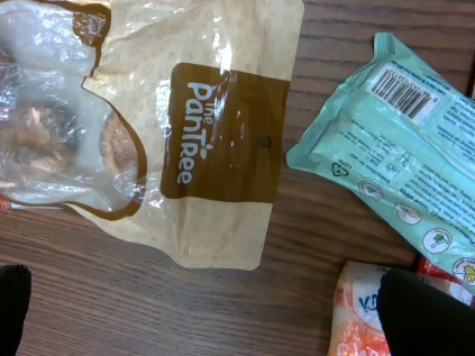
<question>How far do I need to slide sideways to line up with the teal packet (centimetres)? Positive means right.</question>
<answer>11.4</answer>
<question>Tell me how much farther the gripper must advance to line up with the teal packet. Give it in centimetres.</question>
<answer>7.6</answer>
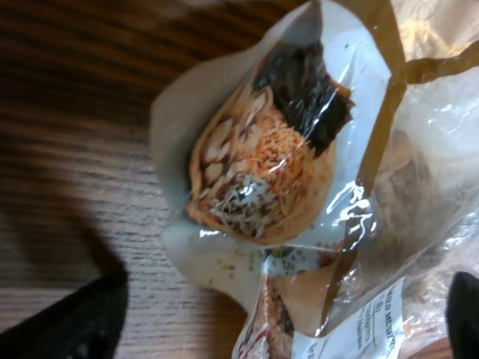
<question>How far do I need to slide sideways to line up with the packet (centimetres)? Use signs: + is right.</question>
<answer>0.4</answer>
